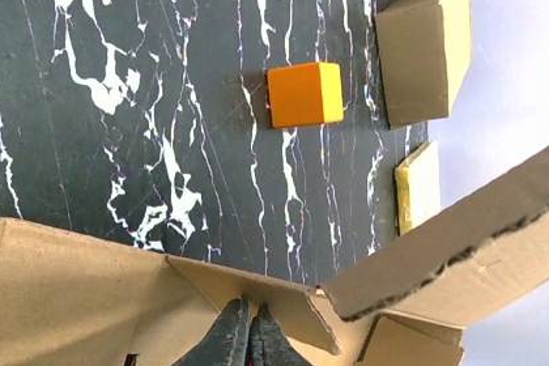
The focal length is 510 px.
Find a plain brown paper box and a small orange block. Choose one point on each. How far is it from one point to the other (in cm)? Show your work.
Plain brown paper box: at (7, 309), depth: about 12.1 cm
Small orange block: at (306, 90), depth: about 24.7 cm
Gap in the image plane: about 12.3 cm
Depth gap = 24.7 - 12.1 = 12.6 cm
Total distance = sqrt(gap in the image plane^2 + depth gap^2) = sqrt(12.3^2 + 12.6^2) = 17.6 cm
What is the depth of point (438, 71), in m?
0.410
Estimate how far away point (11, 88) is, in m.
0.132
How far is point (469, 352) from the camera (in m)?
0.701
